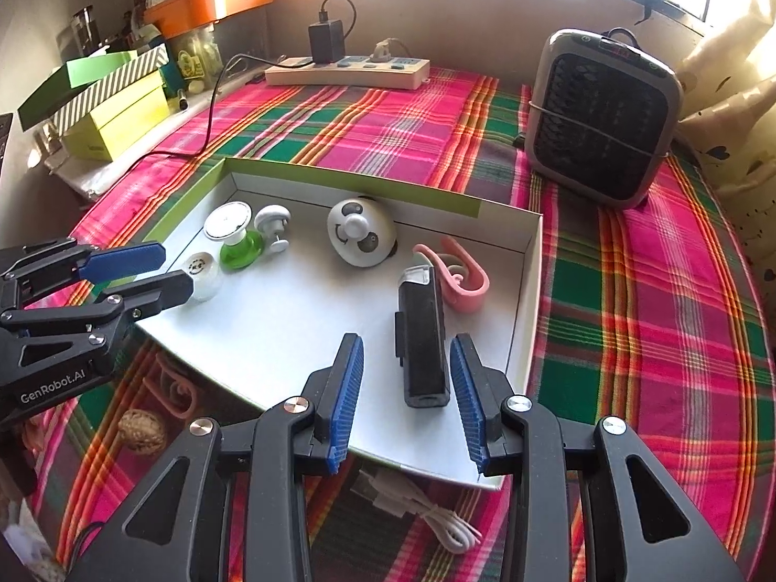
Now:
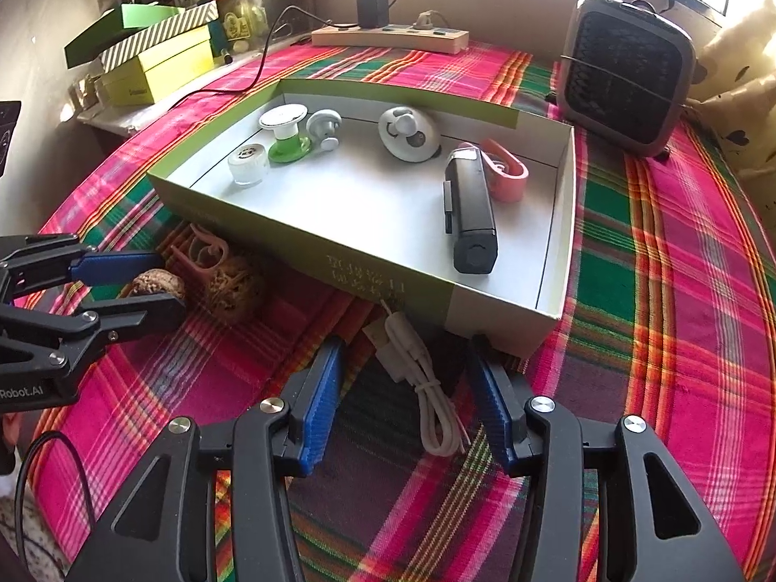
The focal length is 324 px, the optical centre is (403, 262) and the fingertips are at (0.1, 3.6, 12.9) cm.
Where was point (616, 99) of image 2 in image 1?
[591, 154]
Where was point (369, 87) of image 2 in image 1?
[316, 171]
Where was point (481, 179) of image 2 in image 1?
[433, 314]
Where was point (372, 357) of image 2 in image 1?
[343, 491]
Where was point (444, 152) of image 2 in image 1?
[401, 250]
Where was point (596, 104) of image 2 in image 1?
[569, 159]
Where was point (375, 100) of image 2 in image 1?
[325, 186]
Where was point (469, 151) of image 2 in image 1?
[422, 271]
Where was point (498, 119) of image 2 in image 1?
[458, 208]
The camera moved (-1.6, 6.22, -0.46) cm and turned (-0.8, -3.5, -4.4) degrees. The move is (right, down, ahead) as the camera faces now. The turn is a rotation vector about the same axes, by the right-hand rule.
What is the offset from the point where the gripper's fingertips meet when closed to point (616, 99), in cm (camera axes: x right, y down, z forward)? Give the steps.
Same point in image 1: (591, 154)
Lens distortion: too large to triangulate
Depth by eye ≈ 20.2 cm
Right of the camera ≈ 17.9 cm
Down from the camera ≈ -13.7 cm
From the fingertips = (right, down, depth) - fingertips = (17.9, -13.7, 20.2) - (0.1, 3.6, 12.9) = (17.8, -17.3, 7.3) cm
Between the fingers? no
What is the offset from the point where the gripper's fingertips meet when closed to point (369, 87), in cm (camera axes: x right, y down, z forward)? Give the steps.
Same point in image 1: (316, 171)
Lens distortion: too large to triangulate
Depth by eye ≈ 21.4 cm
Right of the camera ≈ -2.5 cm
Down from the camera ≈ -13.0 cm
From the fingertips = (right, down, depth) - fingertips = (-2.5, -13.0, 21.4) - (0.1, 3.6, 12.9) = (-2.6, -16.6, 8.5) cm
Between the fingers? no
